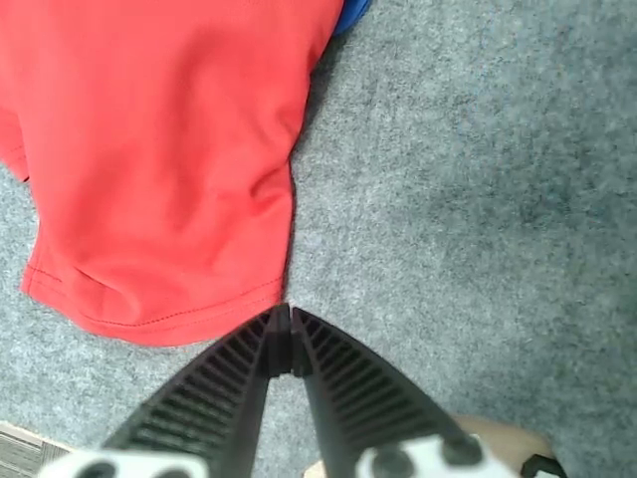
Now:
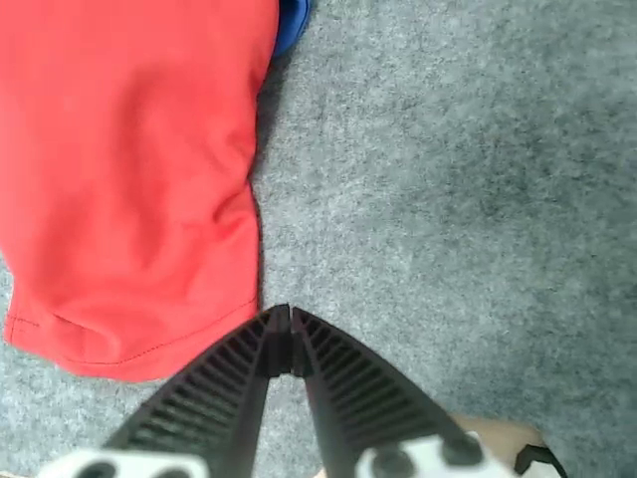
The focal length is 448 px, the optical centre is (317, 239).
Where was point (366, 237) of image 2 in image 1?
[401, 229]
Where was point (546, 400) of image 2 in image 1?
[561, 412]
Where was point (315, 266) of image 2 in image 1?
[344, 252]
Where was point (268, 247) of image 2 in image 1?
[299, 228]
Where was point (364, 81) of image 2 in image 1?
[419, 71]
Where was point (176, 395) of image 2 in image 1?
on the gripper
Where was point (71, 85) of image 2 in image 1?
[130, 37]
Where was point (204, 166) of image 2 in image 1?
[249, 138]
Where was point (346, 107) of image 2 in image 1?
[397, 95]
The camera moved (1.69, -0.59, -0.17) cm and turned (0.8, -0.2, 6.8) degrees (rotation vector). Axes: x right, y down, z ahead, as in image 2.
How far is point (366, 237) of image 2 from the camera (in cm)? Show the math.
Match in image 1: (401, 229)
Lens distortion: small
Without the rotation = (401, 229) rotated by (-0.8, 0.2, -6.8) degrees = (401, 225)
Disparity in x = 401 − 366 = 35 px
Pixels from centre = 401 − 317 = 84 px
Depth = (focal length × move right − pixels from centre × move ahead) / disparity = (448 × 1.69 − 84 × (-0.17)) / 35 = (757.12 − (-14.28)) / 35 = 771.4 / 35 = 22.0 cm
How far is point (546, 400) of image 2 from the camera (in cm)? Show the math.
Match in image 1: (561, 412)
Lens distortion: small
Without the rotation = (561, 412) rotated by (-0.8, 0.2, -6.8) degrees = (584, 389)
Disparity in x = 584 − 546 = 38 px
Pixels from centre = 584 − 317 = 267 px
Depth = (focal length × move right − pixels from centre × move ahead) / disparity = (448 × 1.69 − 267 × (-0.17)) / 38 = (757.12 − (-45.39)) / 38 = 802.51 / 38 = 21.1 cm
